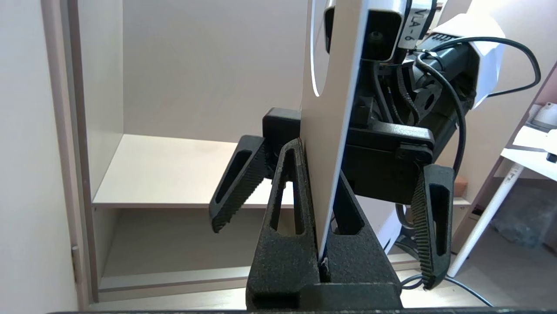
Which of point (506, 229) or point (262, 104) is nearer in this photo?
point (262, 104)

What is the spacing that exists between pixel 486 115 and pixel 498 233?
1139mm

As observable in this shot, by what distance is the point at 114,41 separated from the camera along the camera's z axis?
0.86 meters

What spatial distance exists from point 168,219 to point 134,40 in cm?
74.0

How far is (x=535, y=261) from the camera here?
1711 mm

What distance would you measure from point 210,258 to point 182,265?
11.2 centimetres

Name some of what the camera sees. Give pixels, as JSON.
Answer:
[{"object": "sign", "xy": [330, 109]}]

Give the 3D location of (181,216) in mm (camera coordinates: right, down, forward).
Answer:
(-444, 259, 1296)

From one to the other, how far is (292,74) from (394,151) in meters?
1.08

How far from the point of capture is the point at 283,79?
1.21m

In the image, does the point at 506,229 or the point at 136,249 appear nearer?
the point at 136,249

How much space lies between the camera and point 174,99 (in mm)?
1127

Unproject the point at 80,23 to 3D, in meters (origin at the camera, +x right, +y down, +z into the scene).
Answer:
(-0.396, -0.274, 0.562)

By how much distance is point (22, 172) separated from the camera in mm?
428

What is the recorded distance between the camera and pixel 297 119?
200mm

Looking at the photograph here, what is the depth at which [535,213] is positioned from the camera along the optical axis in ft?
5.74

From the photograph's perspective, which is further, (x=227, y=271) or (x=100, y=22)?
(x=227, y=271)

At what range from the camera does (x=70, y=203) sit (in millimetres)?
647
